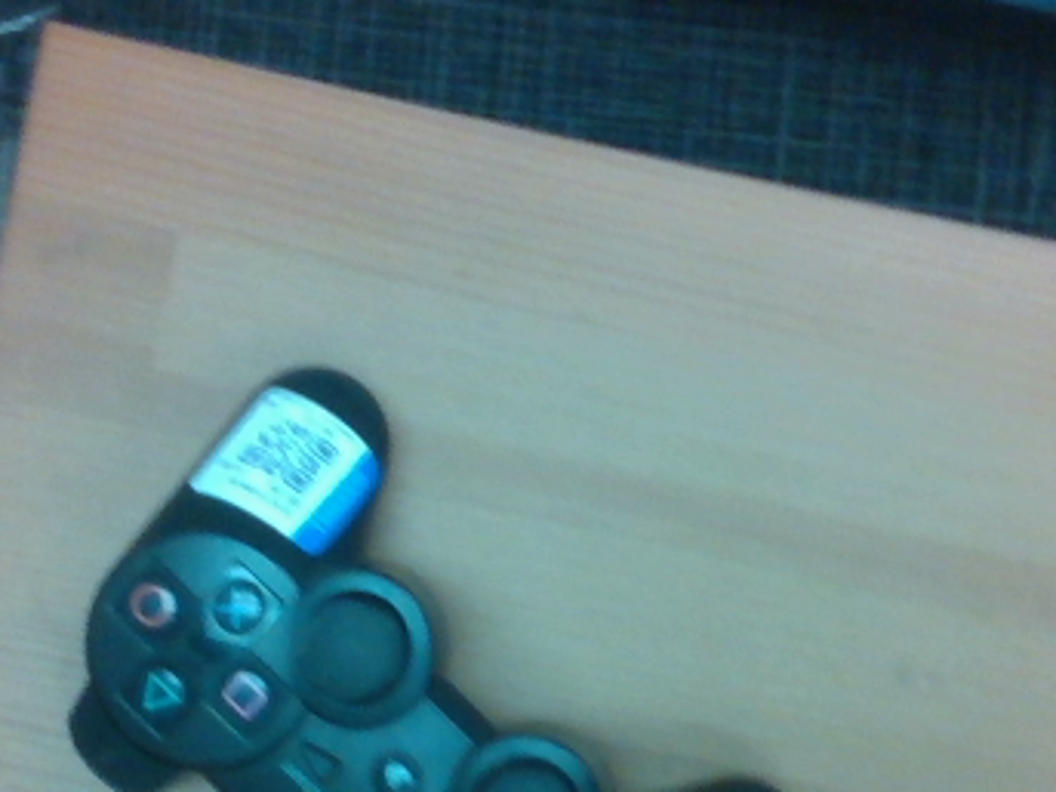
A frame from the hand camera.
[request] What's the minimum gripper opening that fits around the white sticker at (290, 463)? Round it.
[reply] 3 cm
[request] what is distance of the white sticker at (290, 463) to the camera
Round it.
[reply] 38 cm
